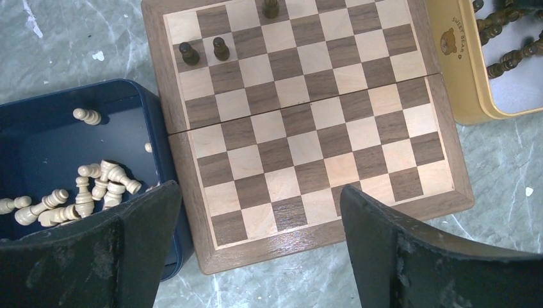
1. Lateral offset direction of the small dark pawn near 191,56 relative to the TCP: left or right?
From what I can see, left.
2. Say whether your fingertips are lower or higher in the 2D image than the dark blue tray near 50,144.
In the 2D image, the fingertips appear lower than the dark blue tray near 50,144.
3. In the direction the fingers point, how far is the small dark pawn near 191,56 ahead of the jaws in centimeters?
Approximately 16.0 cm.
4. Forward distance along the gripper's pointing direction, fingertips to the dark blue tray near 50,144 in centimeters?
Around 11.2 cm forward.
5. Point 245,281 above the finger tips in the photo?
No.
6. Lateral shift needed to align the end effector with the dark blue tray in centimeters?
Looks like 23.2 cm left.
